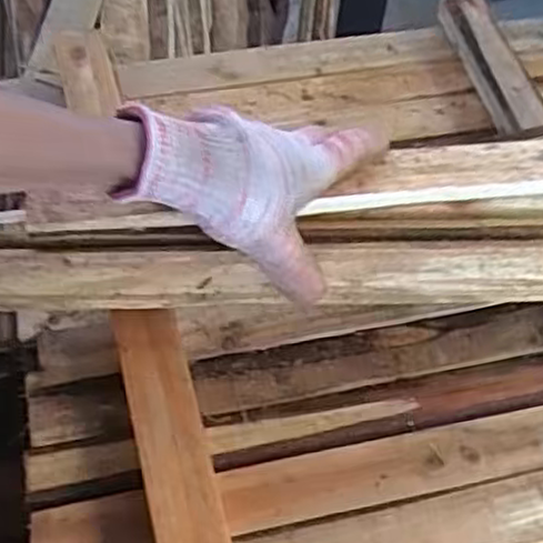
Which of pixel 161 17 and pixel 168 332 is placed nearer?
pixel 168 332

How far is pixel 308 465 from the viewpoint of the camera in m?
0.513

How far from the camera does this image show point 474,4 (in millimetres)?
707

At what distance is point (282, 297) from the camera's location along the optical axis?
0.510 metres

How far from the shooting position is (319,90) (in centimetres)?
69.1

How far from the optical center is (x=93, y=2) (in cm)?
121.8

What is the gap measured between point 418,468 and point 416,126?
0.992 feet

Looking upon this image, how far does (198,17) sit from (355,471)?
2.886 ft

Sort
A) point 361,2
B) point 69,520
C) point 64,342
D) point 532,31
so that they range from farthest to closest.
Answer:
point 361,2
point 532,31
point 64,342
point 69,520

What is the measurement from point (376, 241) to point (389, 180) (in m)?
0.040

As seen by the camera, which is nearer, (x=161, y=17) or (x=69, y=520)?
(x=69, y=520)

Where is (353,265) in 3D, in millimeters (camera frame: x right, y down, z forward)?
(53, -4, 508)

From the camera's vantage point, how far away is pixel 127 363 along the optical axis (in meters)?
0.515

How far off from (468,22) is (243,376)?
0.365m

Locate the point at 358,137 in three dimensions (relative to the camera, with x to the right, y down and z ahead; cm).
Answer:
(5.5, -8.5, 50.1)

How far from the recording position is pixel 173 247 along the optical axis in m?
0.499

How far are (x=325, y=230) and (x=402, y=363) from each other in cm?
11.6

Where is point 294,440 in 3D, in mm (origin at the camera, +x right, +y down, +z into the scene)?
(16, 111, 523)

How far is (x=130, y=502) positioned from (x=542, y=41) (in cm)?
54.7

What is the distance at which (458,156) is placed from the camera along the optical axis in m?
0.532

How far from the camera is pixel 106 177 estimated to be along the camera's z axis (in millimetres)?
433

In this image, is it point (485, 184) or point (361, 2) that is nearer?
point (485, 184)

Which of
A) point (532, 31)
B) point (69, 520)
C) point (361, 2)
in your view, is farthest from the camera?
point (361, 2)
